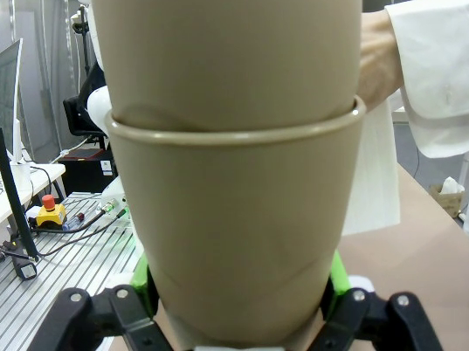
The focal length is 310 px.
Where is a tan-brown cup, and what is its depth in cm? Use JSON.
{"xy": [238, 211], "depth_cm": 6.8}
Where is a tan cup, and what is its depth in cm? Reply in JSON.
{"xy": [229, 31], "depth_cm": 5.5}
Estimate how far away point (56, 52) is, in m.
3.60
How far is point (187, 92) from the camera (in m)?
0.06
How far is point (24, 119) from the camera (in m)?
3.06
